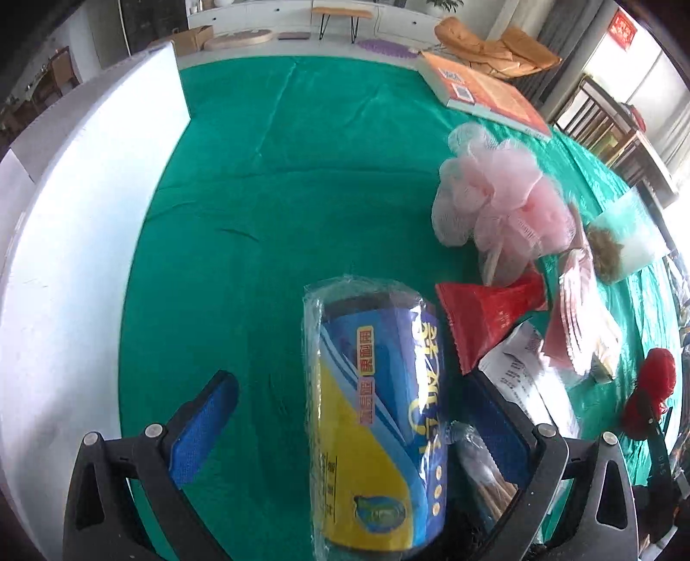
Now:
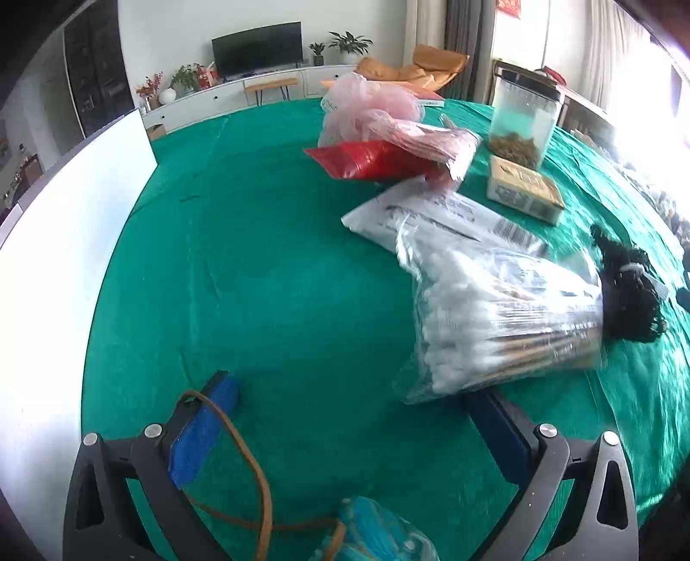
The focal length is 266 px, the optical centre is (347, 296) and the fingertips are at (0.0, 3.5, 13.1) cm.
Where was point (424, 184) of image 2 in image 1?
[540, 339]
